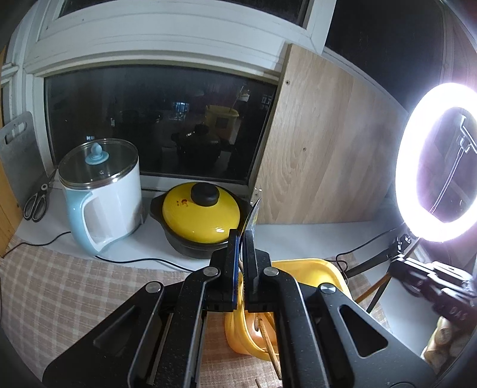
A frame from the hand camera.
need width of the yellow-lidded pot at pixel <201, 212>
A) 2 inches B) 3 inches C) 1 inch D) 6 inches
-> D
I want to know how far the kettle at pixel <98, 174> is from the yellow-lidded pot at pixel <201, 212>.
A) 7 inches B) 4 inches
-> A
